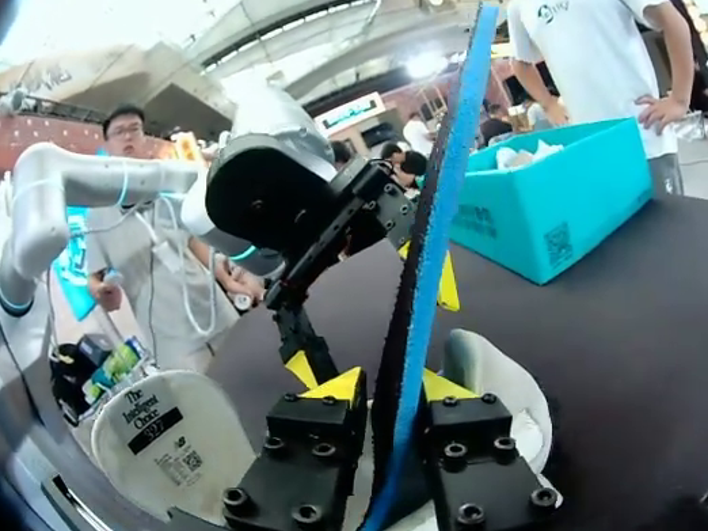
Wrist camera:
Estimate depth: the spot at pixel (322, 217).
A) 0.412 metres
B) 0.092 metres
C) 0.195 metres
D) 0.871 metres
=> C) 0.195 metres
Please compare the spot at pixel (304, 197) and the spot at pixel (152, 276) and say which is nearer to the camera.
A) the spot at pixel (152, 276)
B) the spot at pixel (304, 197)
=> B) the spot at pixel (304, 197)
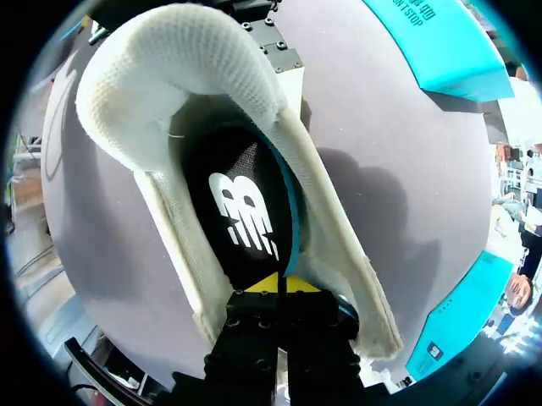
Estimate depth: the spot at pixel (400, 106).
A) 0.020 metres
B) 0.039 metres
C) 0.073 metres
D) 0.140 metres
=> D) 0.140 metres
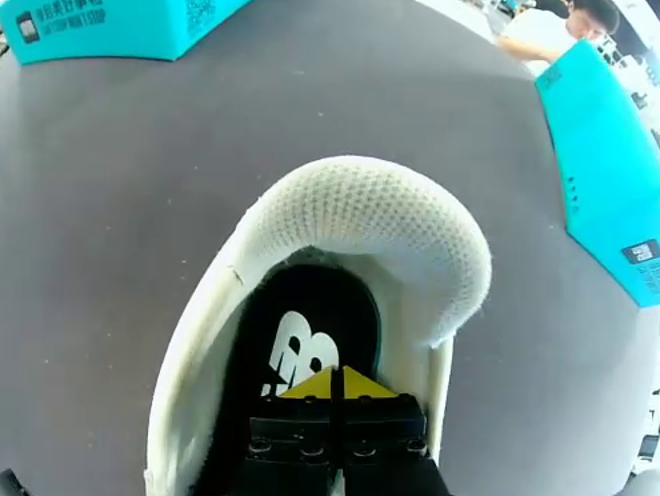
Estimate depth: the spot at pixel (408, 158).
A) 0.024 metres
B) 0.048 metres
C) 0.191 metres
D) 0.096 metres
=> C) 0.191 metres
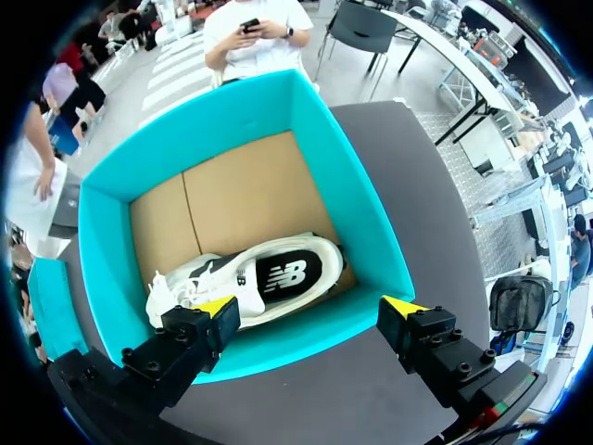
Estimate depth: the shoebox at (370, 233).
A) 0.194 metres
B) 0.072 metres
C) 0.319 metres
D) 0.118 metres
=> A) 0.194 metres
